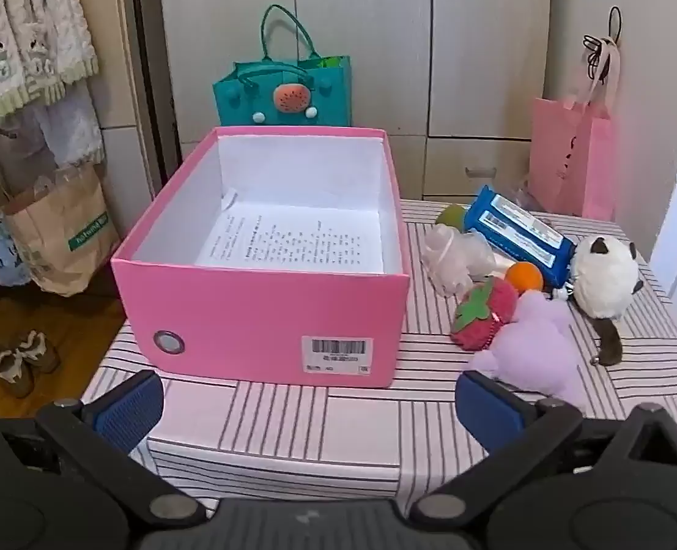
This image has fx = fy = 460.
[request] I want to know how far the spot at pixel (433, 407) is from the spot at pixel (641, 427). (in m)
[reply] 0.267 metres
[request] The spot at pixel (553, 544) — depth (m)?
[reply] 0.049 metres
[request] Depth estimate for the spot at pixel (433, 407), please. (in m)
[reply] 0.333 metres
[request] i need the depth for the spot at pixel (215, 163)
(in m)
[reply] 0.520 metres
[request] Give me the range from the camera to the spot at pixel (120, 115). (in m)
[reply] 1.260 metres
